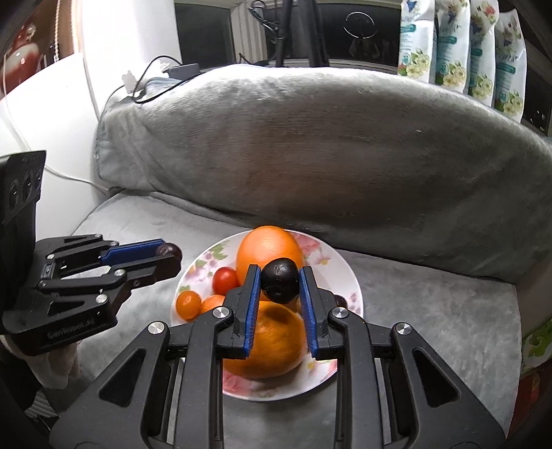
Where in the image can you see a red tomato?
[225,280]

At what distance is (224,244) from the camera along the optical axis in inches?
9.26

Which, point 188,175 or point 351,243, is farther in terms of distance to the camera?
point 188,175

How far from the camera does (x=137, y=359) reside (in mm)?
49

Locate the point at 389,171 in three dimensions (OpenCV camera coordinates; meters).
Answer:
(0.099, -0.041, 0.165)

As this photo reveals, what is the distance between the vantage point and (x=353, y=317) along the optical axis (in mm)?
74

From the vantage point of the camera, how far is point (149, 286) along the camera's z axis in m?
0.23

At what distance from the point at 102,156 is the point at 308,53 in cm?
44.8

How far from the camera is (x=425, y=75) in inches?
7.95

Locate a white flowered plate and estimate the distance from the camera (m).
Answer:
[348,272], 0.191 m

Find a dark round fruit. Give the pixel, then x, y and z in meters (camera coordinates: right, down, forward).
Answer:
(280,282), at (0.002, 0.035, 0.114)

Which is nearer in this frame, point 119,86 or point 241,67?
point 241,67

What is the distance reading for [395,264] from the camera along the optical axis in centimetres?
22.0

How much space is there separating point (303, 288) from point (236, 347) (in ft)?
0.16

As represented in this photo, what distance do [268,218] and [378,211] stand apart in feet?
0.44

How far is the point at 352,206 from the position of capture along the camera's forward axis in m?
0.21

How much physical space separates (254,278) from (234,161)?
0.493ft

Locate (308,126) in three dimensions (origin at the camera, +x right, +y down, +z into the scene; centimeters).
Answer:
(2.7, -7.8, 16.9)

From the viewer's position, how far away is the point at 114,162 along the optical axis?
13.74 inches

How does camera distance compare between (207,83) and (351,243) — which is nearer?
(207,83)
